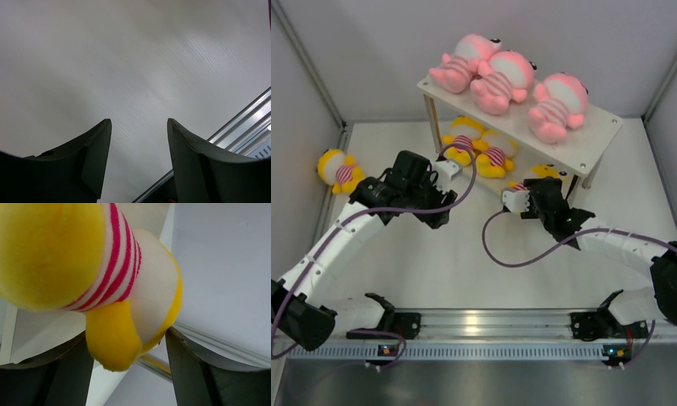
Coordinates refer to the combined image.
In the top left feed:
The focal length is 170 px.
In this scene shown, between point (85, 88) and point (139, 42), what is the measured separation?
139mm

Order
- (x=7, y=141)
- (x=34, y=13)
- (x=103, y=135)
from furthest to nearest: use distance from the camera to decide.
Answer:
(x=7, y=141)
(x=34, y=13)
(x=103, y=135)

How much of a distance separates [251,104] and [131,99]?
0.845 ft

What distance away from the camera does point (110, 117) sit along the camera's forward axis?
34.8 centimetres

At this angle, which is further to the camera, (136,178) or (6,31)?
(136,178)

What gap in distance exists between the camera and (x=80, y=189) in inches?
2.95

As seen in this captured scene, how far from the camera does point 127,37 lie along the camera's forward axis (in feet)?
1.015

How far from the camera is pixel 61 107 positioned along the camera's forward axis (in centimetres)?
33.9

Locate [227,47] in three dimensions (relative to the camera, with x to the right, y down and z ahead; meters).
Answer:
(0.175, -0.106, 0.319)

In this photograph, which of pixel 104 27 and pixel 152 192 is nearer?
pixel 104 27

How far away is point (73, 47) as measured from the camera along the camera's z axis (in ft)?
1.020

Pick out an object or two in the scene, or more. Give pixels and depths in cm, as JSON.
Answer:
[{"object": "table", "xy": [127, 63], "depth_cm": 32.1}]

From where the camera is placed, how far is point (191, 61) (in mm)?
324

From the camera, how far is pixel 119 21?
0.302 meters

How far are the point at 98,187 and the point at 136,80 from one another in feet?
0.804

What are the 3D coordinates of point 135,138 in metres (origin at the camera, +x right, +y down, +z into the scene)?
(-0.004, 0.080, 0.361)

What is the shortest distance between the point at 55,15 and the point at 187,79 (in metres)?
0.276

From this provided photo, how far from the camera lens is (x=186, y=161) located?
0.088 meters
